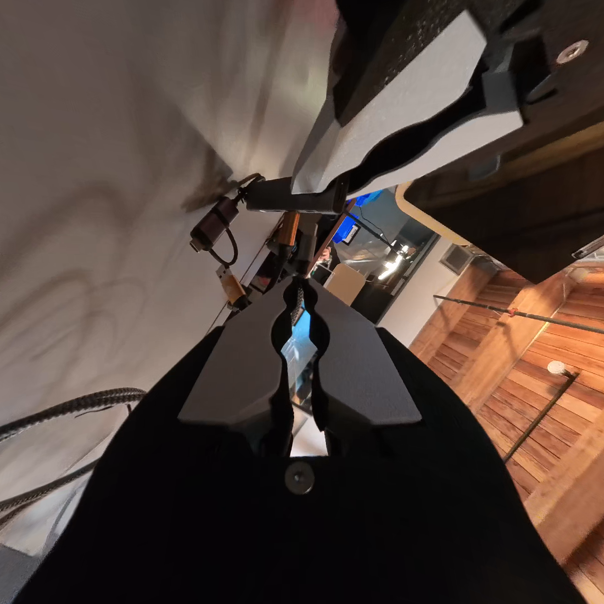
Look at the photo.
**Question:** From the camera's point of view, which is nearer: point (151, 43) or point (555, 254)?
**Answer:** Point (151, 43).

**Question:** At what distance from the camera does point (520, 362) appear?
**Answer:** Maybe 280.4 centimetres.

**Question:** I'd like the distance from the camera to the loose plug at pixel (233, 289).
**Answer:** It's roughly 17.2 centimetres from the lens.

